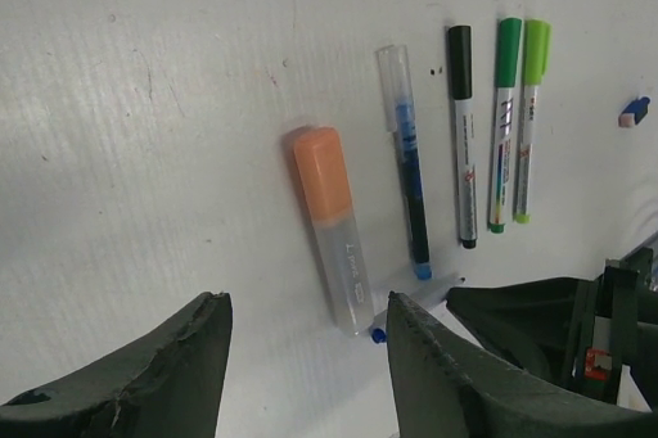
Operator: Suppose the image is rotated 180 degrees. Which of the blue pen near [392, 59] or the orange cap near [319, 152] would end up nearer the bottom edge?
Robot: The blue pen
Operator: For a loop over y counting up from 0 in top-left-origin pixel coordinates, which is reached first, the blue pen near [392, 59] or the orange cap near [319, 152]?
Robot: The blue pen
